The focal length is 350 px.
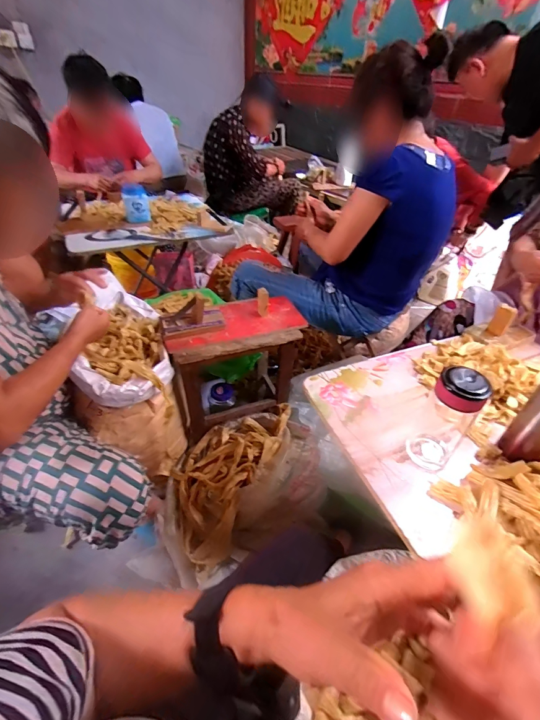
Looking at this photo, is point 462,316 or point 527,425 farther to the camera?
point 462,316

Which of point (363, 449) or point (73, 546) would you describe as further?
point (73, 546)

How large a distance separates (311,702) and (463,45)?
183.2cm

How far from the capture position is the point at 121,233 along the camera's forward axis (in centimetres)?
122.7

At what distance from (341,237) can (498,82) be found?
0.899 metres

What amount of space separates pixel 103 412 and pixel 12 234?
600 mm

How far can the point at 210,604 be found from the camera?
25.4cm

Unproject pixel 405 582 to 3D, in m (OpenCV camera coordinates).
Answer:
(0.080, 0.130, 0.208)

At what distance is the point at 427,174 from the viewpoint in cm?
87.6

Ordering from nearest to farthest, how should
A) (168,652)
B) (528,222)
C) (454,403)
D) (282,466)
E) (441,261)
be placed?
(168,652) → (454,403) → (282,466) → (528,222) → (441,261)

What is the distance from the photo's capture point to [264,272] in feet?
3.833

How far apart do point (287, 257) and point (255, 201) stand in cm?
52.4

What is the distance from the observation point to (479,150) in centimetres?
204.6

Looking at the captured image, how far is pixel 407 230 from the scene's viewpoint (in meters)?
0.969

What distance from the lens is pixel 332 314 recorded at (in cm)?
111.0

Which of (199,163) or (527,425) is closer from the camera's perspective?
(527,425)

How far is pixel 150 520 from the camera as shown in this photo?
0.918 metres

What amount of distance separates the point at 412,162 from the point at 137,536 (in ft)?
3.828

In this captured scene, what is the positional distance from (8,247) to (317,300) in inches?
35.34

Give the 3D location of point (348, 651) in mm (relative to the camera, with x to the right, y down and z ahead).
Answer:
(40, 146, 178)

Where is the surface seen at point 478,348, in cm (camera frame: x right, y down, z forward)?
(44.3, -2.4, 75.5)

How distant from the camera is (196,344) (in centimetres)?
87.9

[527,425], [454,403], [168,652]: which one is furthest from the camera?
[527,425]
